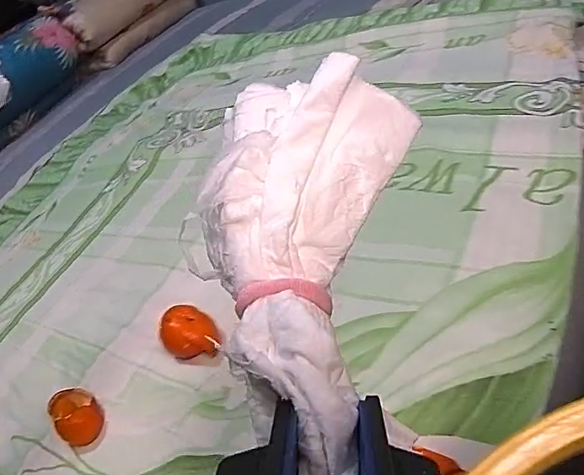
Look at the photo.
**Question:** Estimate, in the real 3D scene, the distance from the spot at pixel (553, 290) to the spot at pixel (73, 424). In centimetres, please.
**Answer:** 42.4 cm.

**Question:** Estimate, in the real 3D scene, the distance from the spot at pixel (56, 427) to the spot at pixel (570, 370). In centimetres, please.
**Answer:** 43.4 cm.

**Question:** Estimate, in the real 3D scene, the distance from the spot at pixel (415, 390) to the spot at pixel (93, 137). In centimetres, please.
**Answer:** 100.2 cm.

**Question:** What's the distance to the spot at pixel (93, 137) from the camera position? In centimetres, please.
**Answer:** 111.9 cm.

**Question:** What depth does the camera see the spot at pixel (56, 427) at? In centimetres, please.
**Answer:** 41.0 cm.

